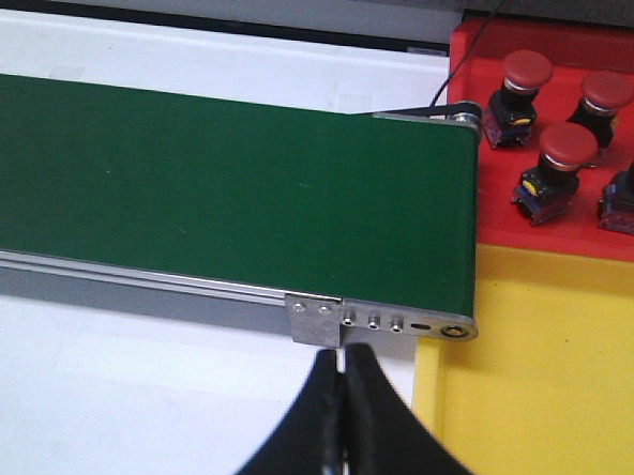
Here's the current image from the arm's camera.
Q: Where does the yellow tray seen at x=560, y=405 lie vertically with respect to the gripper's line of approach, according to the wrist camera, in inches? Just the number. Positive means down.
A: +5.7
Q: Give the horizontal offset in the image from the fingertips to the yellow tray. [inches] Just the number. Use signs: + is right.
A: +5.4
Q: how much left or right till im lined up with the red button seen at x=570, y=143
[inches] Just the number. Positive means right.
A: +5.9
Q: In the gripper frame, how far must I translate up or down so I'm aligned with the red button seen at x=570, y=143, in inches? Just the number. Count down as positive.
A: -0.4
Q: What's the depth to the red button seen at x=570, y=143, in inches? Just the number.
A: 14.0
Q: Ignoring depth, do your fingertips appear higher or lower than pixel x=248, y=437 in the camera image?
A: higher
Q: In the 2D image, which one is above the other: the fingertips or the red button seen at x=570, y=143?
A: the red button seen at x=570, y=143
